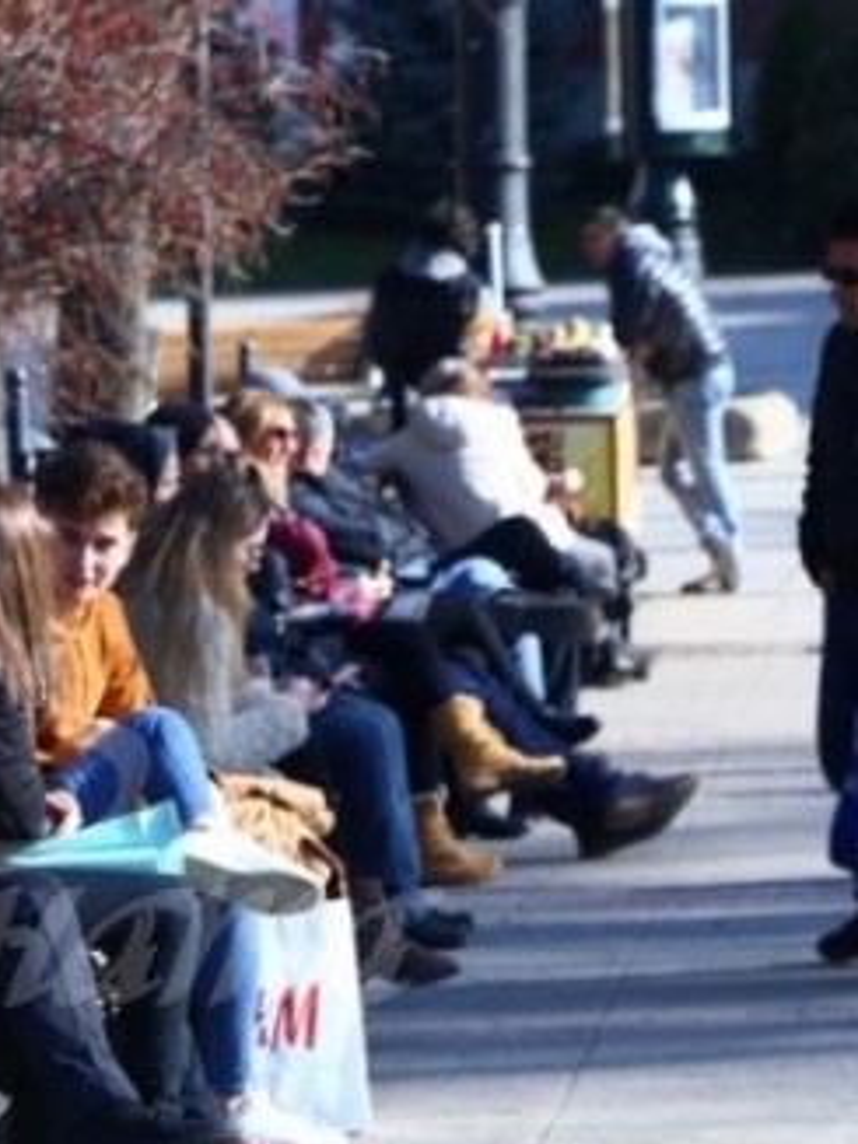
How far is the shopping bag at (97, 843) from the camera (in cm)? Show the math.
Edge pixels: (4, 860), (184, 866)
True size ≈ 32.9 cm
Size in the image = √((184 − 4)² + (866 − 860)²) = 180 px
Focal length ≈ 4320 px
Distance = focal length × true size ÷ size in the image = 4320 × 32.9 ÷ 180 = 789.6 cm
